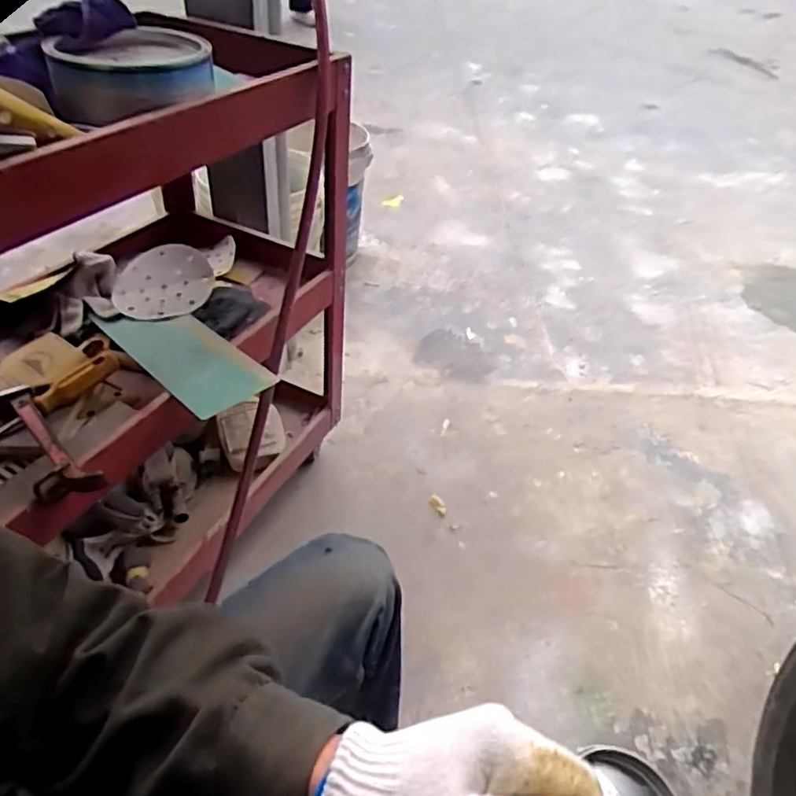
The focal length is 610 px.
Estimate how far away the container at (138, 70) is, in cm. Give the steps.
Endpoints: (50, 84), (213, 62)
Actual size ≈ 15.6 cm
Apparent size = √((213 − 50)² + (84 − 62)²) = 164 px
Depth = focal length × actual size ÷ apparent size = 610 × 15.6 ÷ 164 = 58.0 cm
